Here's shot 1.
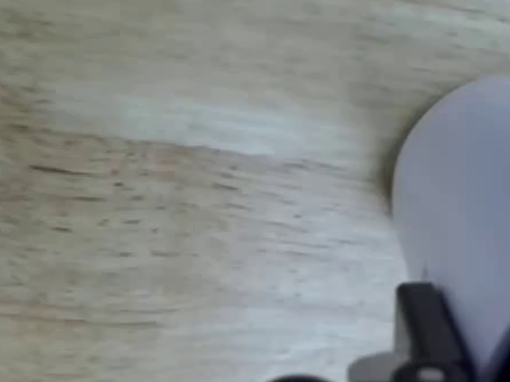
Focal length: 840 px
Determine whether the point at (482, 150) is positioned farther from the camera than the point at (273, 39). No.
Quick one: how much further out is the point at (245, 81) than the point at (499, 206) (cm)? 8.9 cm.
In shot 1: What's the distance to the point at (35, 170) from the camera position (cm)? 25.8 cm.
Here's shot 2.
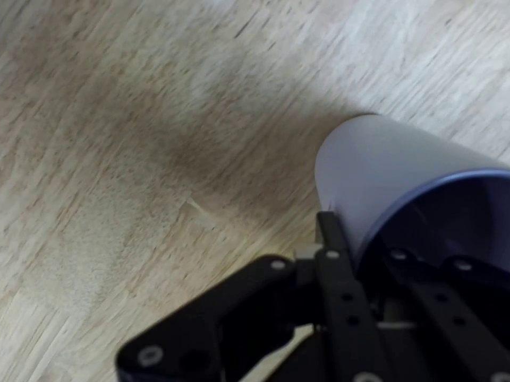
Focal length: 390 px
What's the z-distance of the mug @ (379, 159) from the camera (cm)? 16.1 cm.
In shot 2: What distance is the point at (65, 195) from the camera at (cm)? 25.8 cm.
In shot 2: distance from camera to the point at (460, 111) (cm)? 24.5 cm.
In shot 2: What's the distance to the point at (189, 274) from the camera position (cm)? 28.2 cm.
